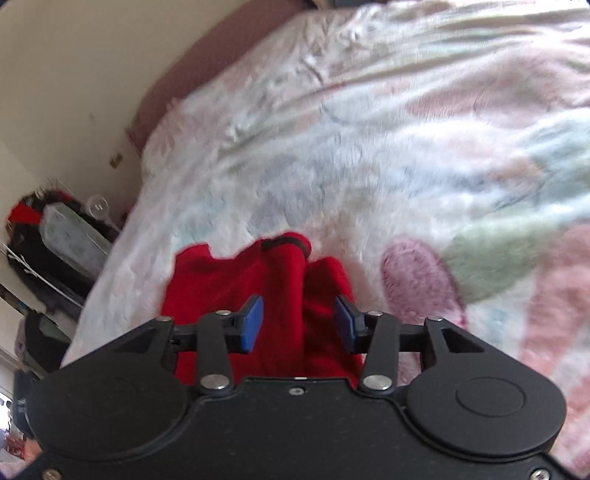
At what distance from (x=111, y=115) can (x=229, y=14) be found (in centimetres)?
123.5

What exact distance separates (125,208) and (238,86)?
1.73 metres

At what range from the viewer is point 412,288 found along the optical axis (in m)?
0.15

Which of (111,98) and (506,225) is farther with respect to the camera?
(111,98)

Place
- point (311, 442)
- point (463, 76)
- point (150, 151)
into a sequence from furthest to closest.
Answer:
point (150, 151) > point (463, 76) > point (311, 442)

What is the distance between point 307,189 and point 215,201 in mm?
250

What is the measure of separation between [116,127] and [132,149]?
254 millimetres

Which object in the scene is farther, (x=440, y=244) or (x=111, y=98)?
(x=111, y=98)

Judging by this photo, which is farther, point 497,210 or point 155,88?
point 155,88

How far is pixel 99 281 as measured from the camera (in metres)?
0.83

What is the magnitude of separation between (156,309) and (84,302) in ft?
6.50

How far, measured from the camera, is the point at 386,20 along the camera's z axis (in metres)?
0.69

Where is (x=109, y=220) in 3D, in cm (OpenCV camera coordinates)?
(-165.6, -13.8, 203.2)

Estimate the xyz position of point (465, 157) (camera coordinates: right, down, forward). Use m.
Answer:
(0.142, -0.066, 0.191)

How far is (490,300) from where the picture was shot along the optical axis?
11.9 cm

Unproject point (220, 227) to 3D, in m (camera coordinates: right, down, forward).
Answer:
(-0.121, -0.014, 0.429)

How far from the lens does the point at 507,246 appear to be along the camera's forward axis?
0.416 feet

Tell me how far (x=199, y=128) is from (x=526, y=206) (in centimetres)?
148.0

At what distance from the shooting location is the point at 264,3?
134.0cm

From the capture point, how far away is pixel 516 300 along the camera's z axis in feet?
0.35

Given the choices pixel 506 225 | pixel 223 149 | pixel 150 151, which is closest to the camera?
pixel 506 225

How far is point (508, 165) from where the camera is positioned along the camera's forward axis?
15.8cm

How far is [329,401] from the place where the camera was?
51mm
